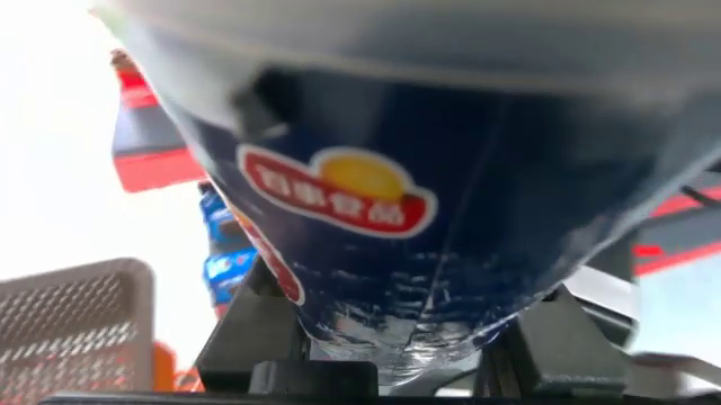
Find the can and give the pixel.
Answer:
(427, 168)

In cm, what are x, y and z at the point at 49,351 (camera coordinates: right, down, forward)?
(-30.7, 14.3, 35.9)

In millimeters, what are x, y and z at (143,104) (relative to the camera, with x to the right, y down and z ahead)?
(-244, -116, 411)

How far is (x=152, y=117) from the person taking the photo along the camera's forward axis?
0.400 m

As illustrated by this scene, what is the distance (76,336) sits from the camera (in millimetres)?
366

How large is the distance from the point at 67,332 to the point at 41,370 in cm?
3.9

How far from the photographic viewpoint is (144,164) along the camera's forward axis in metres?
0.373

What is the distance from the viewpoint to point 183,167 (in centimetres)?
39.2

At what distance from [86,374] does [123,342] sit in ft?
0.133

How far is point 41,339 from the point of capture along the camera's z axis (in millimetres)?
355

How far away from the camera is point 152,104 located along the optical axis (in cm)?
41.5

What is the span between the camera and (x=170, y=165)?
38.5 centimetres

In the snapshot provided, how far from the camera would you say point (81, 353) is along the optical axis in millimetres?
365
